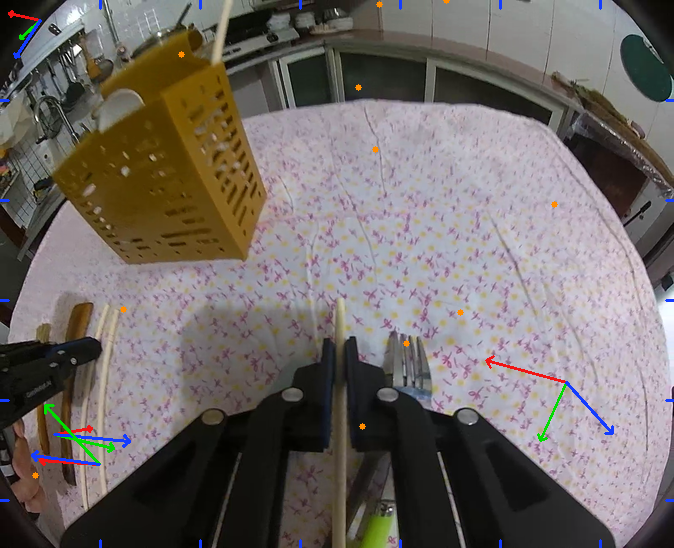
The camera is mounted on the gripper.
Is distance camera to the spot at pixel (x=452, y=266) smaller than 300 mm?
Yep.

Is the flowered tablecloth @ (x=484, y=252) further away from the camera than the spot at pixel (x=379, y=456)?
Yep.

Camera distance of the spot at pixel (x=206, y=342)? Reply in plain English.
The camera is separated from the spot at pixel (x=206, y=342) by 152 mm.

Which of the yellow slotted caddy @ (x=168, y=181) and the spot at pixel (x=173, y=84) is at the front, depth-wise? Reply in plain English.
Of the yellow slotted caddy @ (x=168, y=181) and the spot at pixel (x=173, y=84), the camera is closer to the spot at pixel (x=173, y=84).

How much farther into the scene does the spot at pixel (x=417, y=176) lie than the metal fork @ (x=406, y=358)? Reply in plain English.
Depth-wise, the spot at pixel (x=417, y=176) exceeds the metal fork @ (x=406, y=358) by 77 mm.

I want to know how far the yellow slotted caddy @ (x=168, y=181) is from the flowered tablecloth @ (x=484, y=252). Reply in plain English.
The straight-line distance between the yellow slotted caddy @ (x=168, y=181) and the flowered tablecloth @ (x=484, y=252) is 212 mm.

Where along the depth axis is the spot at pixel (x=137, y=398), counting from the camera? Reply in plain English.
The spot at pixel (x=137, y=398) lies at roughly 131 mm from the camera.

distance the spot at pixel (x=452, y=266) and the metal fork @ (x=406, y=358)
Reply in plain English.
Measured point to point, the spot at pixel (x=452, y=266) and the metal fork @ (x=406, y=358) are 70 mm apart.

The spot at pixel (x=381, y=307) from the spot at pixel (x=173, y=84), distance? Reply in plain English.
The Euclidean distance from the spot at pixel (x=381, y=307) to the spot at pixel (x=173, y=84) measures 171 mm.

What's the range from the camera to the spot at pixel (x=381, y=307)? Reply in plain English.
The camera depth at the spot at pixel (x=381, y=307) is 152 mm.

